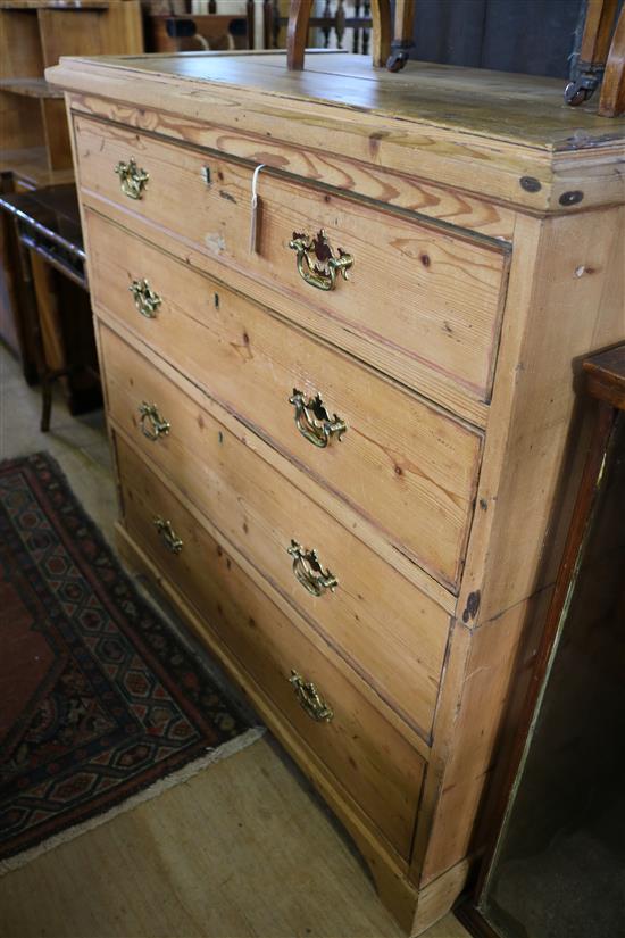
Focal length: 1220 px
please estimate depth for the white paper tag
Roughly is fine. Relative to the camera, the white paper tag sits at a depth of 1.8 m.
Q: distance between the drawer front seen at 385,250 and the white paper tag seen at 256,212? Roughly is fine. A straight line from the drawer front seen at 385,250 to the white paper tag seen at 256,212 would be 0.3 m long.
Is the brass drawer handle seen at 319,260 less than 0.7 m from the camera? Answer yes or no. No.
